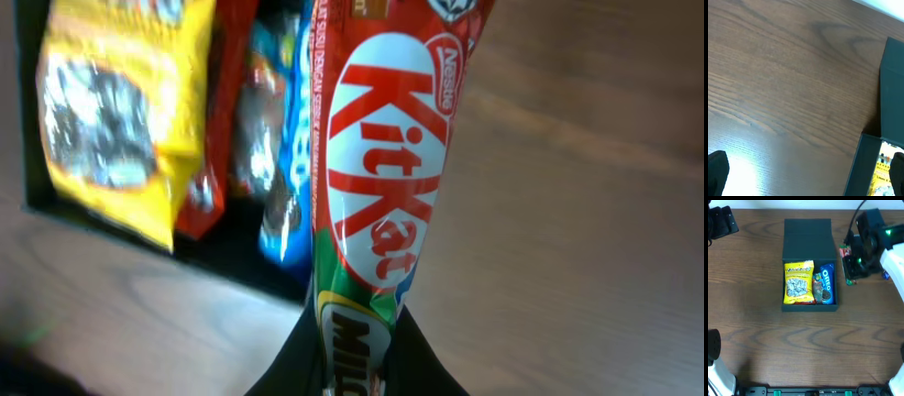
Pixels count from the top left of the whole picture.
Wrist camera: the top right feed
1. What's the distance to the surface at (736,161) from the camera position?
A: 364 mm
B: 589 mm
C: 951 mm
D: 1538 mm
A
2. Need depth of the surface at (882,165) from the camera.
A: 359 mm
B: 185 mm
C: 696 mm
A
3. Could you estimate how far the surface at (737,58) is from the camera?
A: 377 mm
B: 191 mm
A
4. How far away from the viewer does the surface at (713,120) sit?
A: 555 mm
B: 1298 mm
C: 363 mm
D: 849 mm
C
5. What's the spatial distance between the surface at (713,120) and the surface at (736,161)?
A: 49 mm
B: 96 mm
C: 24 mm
B
